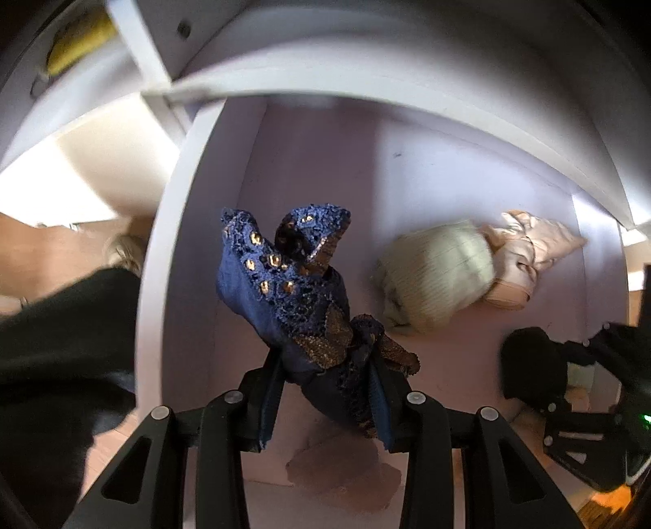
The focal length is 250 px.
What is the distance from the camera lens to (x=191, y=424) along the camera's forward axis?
6.1 cm

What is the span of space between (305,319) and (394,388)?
0.039 m

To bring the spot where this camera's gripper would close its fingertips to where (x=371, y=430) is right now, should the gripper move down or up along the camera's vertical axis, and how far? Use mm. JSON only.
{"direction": "down", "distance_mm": 31}

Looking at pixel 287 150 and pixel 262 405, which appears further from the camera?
pixel 287 150

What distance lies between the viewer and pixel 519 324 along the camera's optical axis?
17.2cm

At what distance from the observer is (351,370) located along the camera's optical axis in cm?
9.0

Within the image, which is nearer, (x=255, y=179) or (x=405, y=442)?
(x=405, y=442)

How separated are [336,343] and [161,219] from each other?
0.351 feet

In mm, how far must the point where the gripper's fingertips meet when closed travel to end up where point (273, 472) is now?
115

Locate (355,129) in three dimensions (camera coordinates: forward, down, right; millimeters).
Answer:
(195, -138, 28)

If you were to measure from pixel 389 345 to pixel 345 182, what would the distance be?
0.433 ft

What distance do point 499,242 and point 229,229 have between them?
201 millimetres

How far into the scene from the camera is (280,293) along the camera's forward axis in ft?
0.287

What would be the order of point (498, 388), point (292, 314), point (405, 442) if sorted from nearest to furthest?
point (405, 442)
point (292, 314)
point (498, 388)

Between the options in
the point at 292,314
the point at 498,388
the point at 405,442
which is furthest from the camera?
the point at 498,388

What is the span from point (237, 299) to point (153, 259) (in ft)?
0.185

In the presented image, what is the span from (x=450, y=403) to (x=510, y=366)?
0.060 metres

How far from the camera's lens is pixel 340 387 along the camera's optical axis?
0.293 ft

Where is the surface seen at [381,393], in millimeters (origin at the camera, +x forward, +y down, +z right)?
(76, 37, 19)

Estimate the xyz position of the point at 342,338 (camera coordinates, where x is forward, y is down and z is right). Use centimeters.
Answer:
(9.2, 2.1, 0.7)

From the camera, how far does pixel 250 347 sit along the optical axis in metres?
0.163

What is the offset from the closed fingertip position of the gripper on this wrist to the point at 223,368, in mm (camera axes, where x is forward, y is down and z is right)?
(29, 26, -71)

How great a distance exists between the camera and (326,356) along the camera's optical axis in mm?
88

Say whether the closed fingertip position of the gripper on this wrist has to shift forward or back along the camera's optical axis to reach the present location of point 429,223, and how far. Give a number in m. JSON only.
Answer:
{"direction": "forward", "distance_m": 0.050}

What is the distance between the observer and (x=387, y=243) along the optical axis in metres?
0.177

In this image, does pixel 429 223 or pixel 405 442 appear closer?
pixel 405 442

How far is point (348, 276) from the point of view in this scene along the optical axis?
0.571 ft
